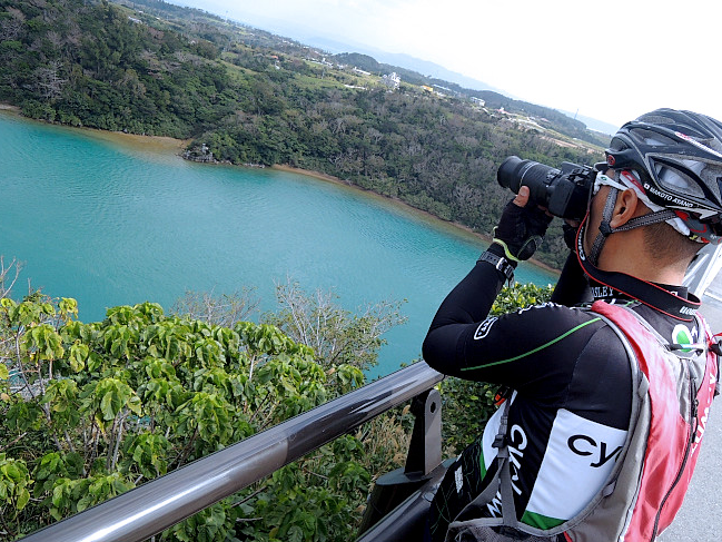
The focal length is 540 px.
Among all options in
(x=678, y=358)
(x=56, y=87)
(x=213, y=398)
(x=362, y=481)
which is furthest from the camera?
(x=56, y=87)

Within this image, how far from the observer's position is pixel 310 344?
1077 cm

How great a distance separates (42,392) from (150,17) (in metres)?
76.1

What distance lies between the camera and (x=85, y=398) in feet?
7.52

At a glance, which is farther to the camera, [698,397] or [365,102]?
[365,102]

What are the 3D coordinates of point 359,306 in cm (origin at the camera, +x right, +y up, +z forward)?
(-4, -127, 1951)

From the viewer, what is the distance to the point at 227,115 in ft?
136

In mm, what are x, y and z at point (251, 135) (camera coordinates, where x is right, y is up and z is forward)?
(-7692, 9593, 38643)

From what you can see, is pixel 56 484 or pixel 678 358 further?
pixel 56 484

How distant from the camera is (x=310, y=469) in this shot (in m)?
2.21

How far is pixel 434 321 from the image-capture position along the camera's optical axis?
3.23ft

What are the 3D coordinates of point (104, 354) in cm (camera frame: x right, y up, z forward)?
(-137, -45, 294)

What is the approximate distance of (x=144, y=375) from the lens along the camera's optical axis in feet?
8.65

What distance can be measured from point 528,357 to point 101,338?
2.59m

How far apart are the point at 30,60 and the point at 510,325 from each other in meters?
42.7

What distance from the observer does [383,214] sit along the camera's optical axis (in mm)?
33353

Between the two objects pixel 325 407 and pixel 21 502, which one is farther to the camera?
pixel 21 502

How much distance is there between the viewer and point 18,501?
206 cm

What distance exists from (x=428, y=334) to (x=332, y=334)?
1070 cm

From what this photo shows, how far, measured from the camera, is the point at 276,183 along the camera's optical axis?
3478 cm

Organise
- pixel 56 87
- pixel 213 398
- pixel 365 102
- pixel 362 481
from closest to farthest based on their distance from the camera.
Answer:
pixel 362 481 → pixel 213 398 → pixel 56 87 → pixel 365 102

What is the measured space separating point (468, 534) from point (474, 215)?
33979 millimetres

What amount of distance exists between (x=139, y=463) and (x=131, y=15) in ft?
233
